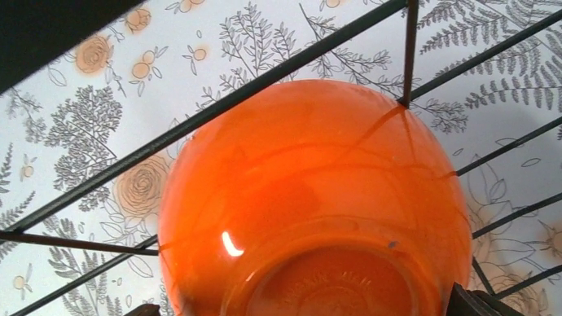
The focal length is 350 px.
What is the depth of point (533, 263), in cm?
16.2
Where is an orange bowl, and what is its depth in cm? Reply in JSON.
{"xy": [317, 234], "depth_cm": 8.1}
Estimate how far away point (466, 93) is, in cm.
18.1
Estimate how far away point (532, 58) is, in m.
0.18
